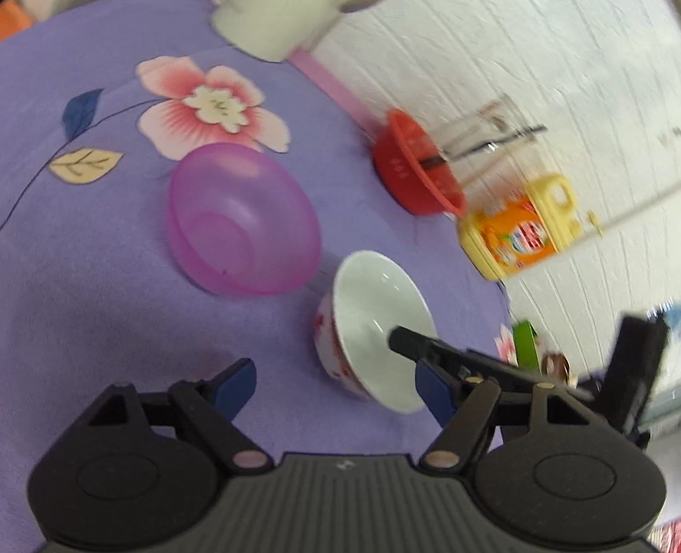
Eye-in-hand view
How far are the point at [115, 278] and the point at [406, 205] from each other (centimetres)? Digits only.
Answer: 36.3
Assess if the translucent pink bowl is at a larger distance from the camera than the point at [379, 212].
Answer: Nope.
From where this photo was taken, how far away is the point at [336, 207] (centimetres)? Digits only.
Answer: 31.4
